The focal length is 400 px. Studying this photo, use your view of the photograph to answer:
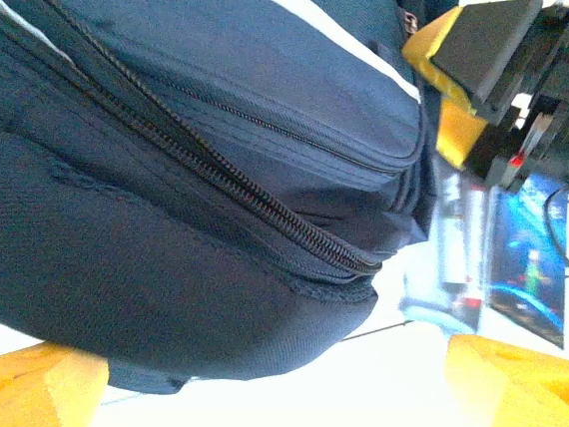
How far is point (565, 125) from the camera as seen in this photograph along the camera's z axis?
224 mm

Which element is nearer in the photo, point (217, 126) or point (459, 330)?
point (217, 126)

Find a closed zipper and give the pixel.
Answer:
[232, 183]

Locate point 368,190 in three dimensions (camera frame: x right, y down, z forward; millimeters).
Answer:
(42, -12, 197)

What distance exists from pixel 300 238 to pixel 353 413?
0.201 m

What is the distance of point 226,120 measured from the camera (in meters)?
0.140

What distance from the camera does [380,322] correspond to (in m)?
0.295

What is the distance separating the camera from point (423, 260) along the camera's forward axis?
33.2 cm

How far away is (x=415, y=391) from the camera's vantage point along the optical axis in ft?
1.027

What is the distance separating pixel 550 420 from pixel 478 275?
33.7cm

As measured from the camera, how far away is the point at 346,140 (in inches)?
6.76

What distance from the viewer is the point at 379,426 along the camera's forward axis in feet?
0.933

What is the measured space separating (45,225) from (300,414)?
0.208 m

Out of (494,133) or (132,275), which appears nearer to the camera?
(132,275)

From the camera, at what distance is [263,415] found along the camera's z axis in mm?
227

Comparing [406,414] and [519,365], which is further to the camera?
[406,414]

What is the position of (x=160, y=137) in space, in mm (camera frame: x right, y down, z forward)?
(-33, -21, 105)

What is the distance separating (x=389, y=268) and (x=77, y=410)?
25.8 cm
